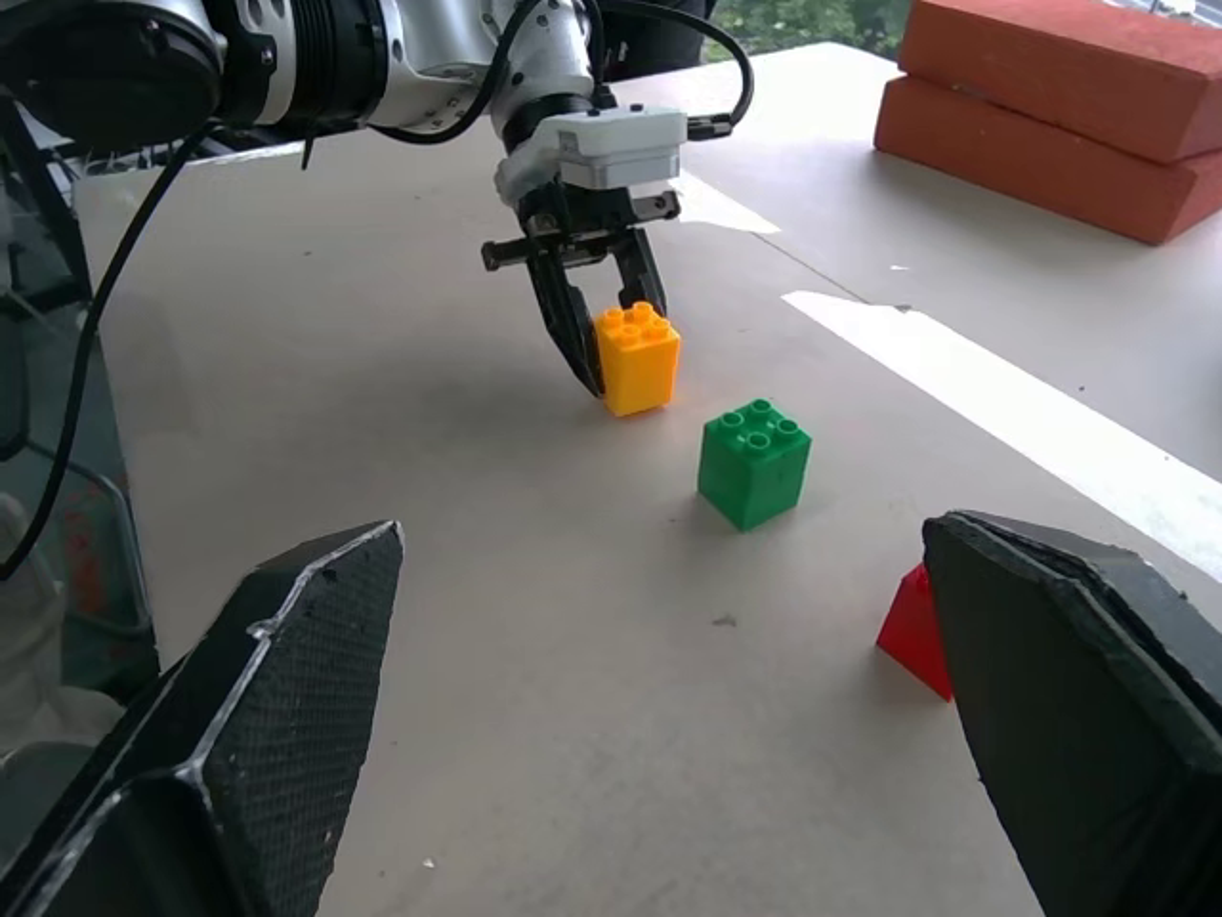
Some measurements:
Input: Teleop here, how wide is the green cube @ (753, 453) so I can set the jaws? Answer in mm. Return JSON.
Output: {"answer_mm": 47}
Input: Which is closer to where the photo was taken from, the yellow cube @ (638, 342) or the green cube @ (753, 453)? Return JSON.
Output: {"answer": "green cube"}
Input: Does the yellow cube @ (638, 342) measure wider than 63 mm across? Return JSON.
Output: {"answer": false}
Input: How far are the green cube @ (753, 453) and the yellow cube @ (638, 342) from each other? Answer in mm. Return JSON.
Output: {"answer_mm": 81}
